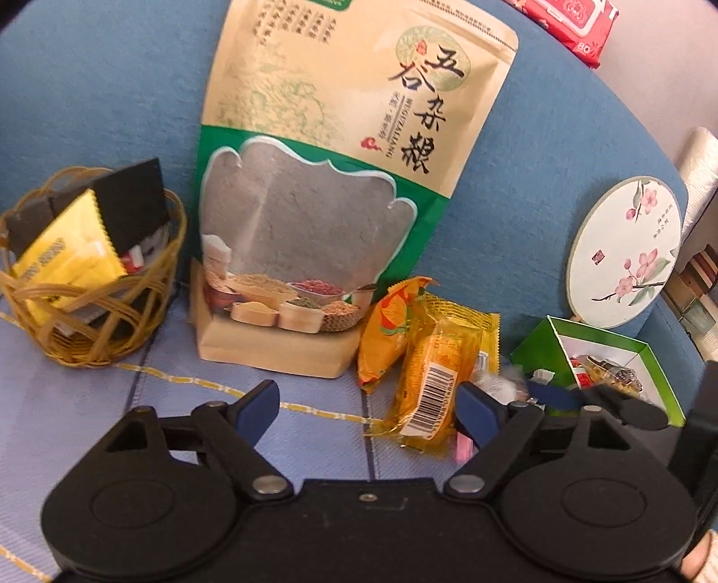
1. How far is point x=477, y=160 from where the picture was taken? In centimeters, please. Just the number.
24.1
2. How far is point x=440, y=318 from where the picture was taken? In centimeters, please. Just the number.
26.8
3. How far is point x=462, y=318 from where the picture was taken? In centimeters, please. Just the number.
28.0
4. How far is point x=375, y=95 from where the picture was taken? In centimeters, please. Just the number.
15.9
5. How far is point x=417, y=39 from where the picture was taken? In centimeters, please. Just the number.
15.7
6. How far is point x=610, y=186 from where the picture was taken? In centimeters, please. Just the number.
27.5
